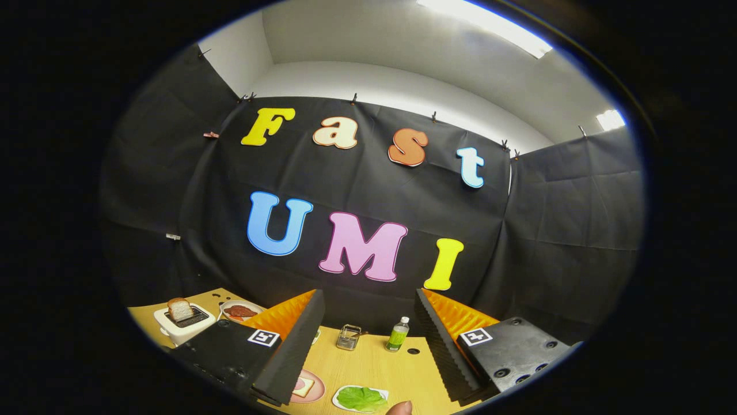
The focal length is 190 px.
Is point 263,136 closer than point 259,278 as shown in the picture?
No

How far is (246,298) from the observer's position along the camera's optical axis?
74.7 cm

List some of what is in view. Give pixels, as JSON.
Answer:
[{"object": "worktop", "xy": [368, 363]}, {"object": "small square black-and-white fiducial marker", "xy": [263, 337]}, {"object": "white tray", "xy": [341, 404]}, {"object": "toaster", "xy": [183, 322]}, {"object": "bread plate", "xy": [308, 387]}]

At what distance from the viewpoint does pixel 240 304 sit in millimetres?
627

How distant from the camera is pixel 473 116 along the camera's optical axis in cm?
125.2

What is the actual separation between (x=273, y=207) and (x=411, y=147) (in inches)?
30.24

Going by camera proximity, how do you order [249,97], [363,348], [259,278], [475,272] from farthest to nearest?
1. [249,97]
2. [475,272]
3. [259,278]
4. [363,348]

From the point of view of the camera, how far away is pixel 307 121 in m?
0.884

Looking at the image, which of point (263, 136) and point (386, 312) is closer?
point (386, 312)

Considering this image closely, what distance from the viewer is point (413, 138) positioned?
91.2cm

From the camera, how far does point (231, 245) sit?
773 mm

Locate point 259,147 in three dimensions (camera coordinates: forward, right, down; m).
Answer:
(0.843, -0.629, -0.427)

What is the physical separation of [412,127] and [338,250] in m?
0.822

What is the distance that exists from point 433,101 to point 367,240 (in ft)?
4.482

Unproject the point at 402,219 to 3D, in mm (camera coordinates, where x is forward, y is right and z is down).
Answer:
(844, 130, 26)

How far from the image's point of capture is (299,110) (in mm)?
892

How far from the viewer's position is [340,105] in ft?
2.990

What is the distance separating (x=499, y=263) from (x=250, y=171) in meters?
1.448
